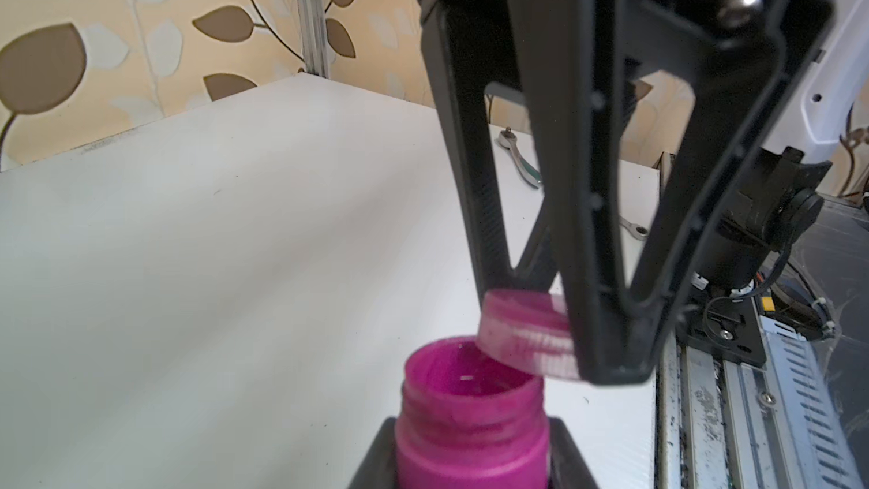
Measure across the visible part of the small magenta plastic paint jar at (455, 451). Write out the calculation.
True span ≈ 2.8 cm
Edges: (396, 451), (549, 451)
Apparent span = 549 − 396 = 153 px
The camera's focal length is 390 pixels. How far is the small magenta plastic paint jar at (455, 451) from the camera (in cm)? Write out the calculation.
Distance = focal length × true span / apparent span = 390 × 2.8 / 153 = 7.1 cm
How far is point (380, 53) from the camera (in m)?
0.789
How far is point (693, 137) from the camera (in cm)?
7.9
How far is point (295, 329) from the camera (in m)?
0.308
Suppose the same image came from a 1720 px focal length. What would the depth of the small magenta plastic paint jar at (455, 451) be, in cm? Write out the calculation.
Distance = focal length × true span / apparent span = 1720 × 2.8 / 153 = 31.5 cm
